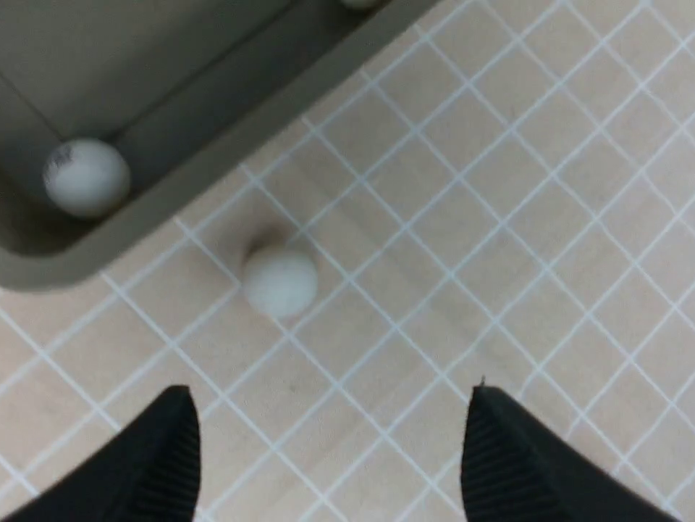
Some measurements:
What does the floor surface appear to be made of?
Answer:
Square tiles, possibly ceramic
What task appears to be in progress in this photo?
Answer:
The gripper appears to be collecting balls and placing them in a container.
What's the distance to the surface at x=660, y=103 from the camera position? (Unit: m) Digits only.
Answer:
0.442
Checking: how far is the loose ball at x=281, y=280 from my camera right now? (Unit: m) Digits only.
Answer:
0.322
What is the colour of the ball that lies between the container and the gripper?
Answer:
The ball is white.
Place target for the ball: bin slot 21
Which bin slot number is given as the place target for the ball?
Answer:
The place target for the ball is bin slot 21.
